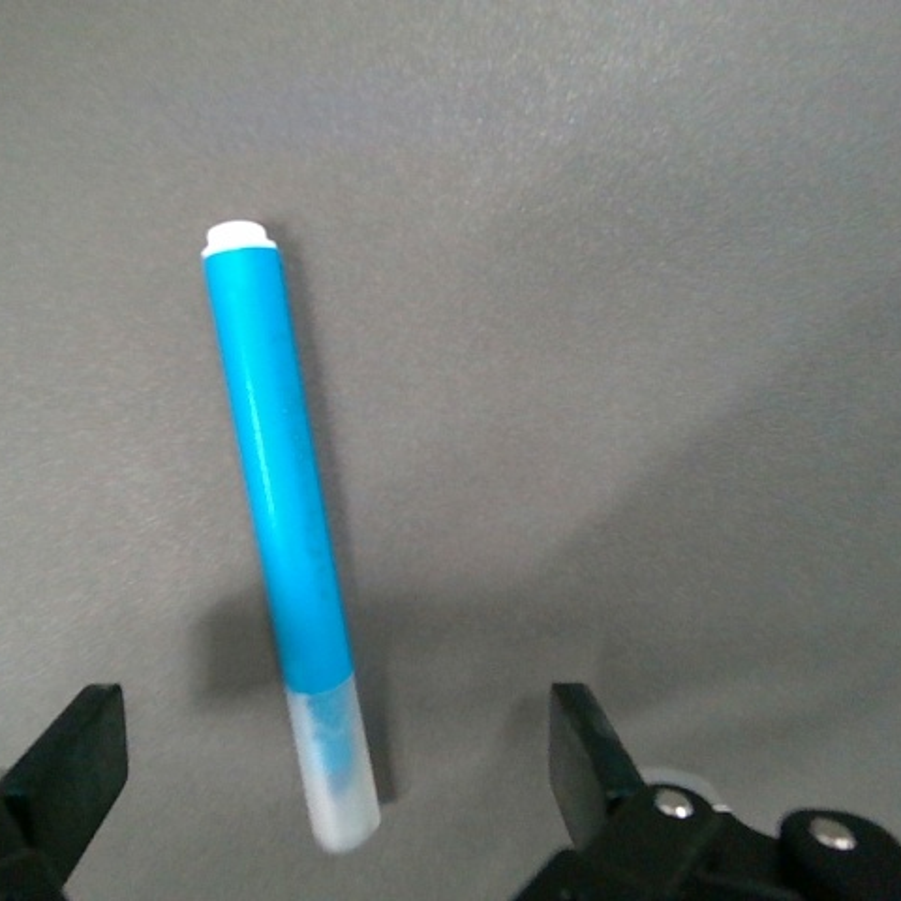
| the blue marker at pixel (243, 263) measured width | 1.5 centimeters |
